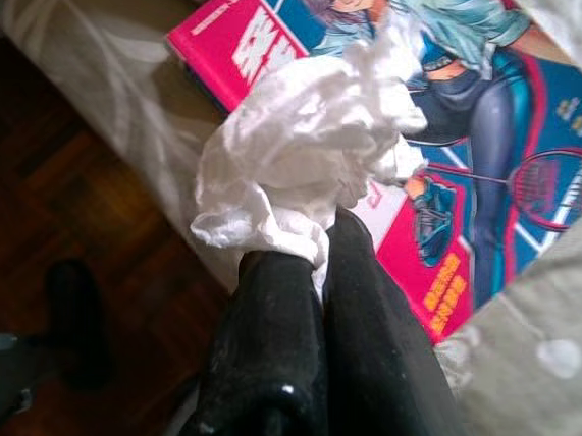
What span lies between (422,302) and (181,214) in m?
0.143

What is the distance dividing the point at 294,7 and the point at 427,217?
12.7 cm

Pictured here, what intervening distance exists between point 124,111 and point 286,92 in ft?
0.634

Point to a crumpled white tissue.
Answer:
[304, 150]

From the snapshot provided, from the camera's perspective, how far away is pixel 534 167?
0.205 m

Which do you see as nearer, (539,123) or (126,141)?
(539,123)

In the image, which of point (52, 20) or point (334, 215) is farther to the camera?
point (52, 20)

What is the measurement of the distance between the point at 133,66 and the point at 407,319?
0.219 meters

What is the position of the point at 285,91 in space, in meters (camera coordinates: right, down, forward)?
(-0.001, -0.022, 0.071)

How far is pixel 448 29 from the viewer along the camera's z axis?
0.680ft

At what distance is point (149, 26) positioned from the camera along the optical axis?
0.220 meters

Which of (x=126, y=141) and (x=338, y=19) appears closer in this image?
(x=338, y=19)

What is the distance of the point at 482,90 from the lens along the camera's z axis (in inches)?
8.11

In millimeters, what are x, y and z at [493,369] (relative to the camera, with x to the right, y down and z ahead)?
(106, 79, 215)

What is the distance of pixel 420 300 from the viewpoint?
20.2 cm

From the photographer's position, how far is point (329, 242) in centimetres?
7.6

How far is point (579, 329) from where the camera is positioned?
212 mm

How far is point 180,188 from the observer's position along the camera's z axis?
9.35 inches
